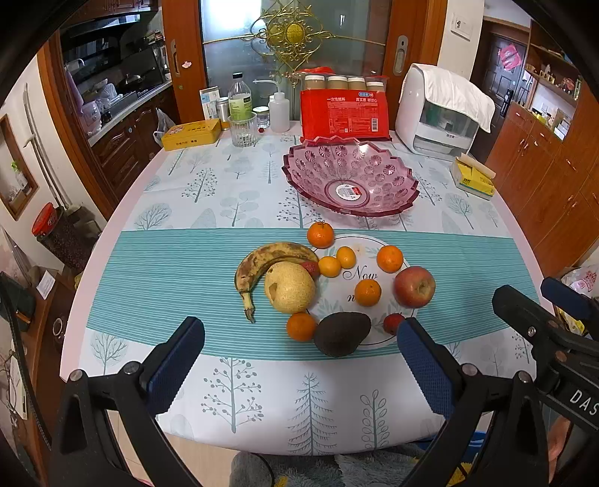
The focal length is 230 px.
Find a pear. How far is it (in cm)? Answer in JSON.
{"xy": [290, 286], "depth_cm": 28.1}
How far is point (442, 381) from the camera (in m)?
0.063
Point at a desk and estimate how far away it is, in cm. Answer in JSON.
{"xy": [157, 262], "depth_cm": 36.9}
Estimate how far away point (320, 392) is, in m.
0.261
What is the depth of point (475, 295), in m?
0.341
